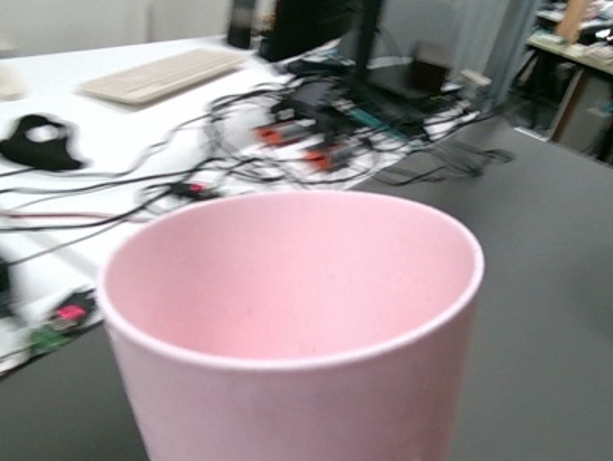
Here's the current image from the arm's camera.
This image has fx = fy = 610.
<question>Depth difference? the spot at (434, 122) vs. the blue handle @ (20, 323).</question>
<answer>No blue handle in view, so I can't say.</answer>
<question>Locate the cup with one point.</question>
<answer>(296, 411)</answer>
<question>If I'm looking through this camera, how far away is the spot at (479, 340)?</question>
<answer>Estimated at 71.2 cm.</answer>
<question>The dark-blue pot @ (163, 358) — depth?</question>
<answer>There isn't a dark-blue pot in this view.</answer>
